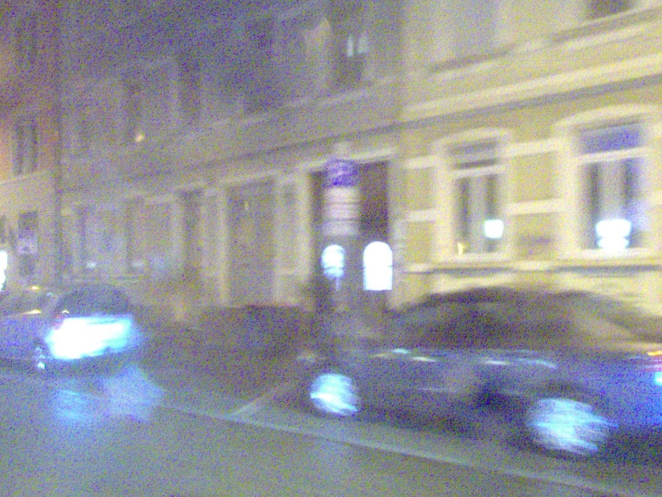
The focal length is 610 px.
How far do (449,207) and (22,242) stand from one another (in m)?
14.9

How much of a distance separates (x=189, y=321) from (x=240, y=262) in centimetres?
224

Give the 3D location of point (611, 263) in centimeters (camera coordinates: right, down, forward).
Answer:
(426, 22, 896)

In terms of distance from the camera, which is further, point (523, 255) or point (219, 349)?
point (219, 349)

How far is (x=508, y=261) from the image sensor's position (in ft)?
33.1

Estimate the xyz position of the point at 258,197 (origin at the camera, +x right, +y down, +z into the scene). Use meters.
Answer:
(-1.66, -1.15, 14.58)

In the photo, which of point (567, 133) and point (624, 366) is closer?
point (624, 366)

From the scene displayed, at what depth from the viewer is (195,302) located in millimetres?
16223

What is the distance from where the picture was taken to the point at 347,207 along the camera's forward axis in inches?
455

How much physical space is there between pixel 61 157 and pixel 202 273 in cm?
819

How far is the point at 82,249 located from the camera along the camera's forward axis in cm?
1998

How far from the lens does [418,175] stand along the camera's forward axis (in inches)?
448

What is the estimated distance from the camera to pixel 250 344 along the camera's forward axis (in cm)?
1431

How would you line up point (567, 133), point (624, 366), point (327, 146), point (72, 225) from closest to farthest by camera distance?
point (624, 366)
point (567, 133)
point (327, 146)
point (72, 225)

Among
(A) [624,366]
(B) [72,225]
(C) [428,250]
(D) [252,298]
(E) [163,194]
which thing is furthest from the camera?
(B) [72,225]

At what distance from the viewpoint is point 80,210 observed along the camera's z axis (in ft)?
64.9

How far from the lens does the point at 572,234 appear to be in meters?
9.45

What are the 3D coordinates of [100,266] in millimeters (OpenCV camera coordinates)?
(-6723, 543, 18789)

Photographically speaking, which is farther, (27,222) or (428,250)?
(27,222)

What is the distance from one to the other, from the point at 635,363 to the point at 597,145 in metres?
5.63

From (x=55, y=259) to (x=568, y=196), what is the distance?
55.0 feet

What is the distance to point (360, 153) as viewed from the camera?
12245mm

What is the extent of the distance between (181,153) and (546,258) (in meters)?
10.2
